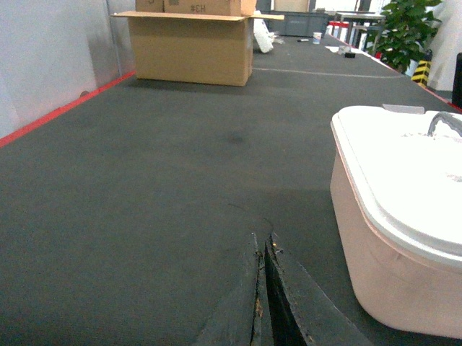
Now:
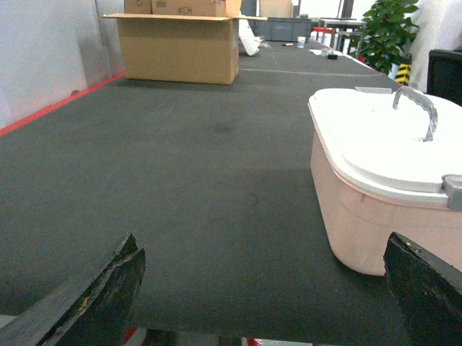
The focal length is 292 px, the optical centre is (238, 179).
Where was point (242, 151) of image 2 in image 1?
[255, 165]
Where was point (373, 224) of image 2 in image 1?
[410, 284]
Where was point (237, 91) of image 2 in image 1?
[250, 95]
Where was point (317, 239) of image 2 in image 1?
[339, 279]
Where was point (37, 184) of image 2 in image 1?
[40, 202]
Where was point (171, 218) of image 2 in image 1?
[179, 247]
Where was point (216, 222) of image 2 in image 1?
[228, 254]
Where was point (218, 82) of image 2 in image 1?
[231, 84]
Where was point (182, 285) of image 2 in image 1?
[190, 332]
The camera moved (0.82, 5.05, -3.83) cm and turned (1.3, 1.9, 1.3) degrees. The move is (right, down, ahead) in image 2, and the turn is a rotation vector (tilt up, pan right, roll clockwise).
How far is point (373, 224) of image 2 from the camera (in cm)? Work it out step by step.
Same point in image 1: (410, 284)
Lens distortion: small
Without the rotation = (410, 284) rotated by (-1.3, -1.9, -1.3) degrees = (401, 286)
Disparity in y = 286 - 224 = 62 px
Pixels from centre = 286 - 179 = 107 px
Depth = (focal length * move down - pixels from centre * move ahead) / disparity = (292 * 5.05 - 107 * (-3.83)) / 62 = (1474.6 - (-409.81)) / 62 = 1884.41 / 62 = 30.4 cm
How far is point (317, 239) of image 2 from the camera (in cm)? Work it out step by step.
Same point in image 1: (339, 279)
Lens distortion: small
Without the rotation = (339, 279) rotated by (-1.3, -1.9, -1.3) degrees = (331, 283)
Disparity in y = 283 - 239 = 44 px
Pixels from centre = 283 - 179 = 104 px
Depth = (focal length * move down - pixels from centre * move ahead) / disparity = (292 * 5.05 - 104 * (-3.83)) / 44 = (1474.6 - (-398.32)) / 44 = 1872.92 / 44 = 42.6 cm
